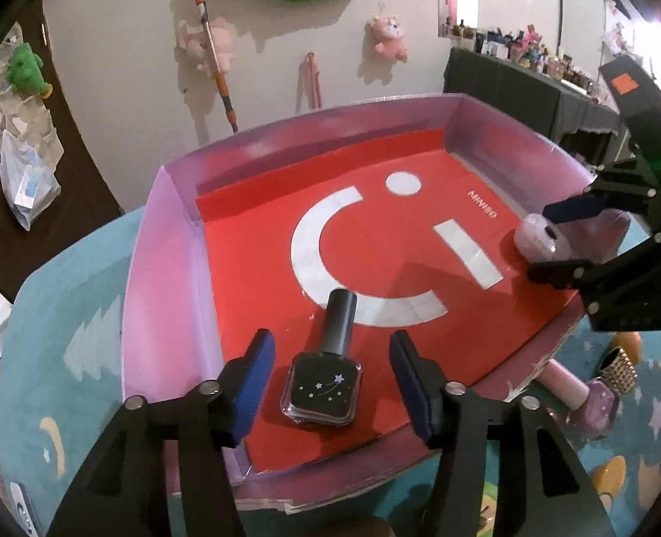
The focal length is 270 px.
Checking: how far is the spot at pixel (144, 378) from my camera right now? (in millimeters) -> Roughly 81 millimeters.
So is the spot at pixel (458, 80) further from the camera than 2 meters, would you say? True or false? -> false
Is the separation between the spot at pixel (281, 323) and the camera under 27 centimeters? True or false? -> true
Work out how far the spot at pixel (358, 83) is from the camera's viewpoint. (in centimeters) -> About 103.1 centimeters.
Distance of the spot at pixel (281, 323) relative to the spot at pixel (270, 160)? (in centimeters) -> Straight line: 13.8 centimeters.
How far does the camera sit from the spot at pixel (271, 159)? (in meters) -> The camera is 0.212 meters from the spot at pixel (271, 159).
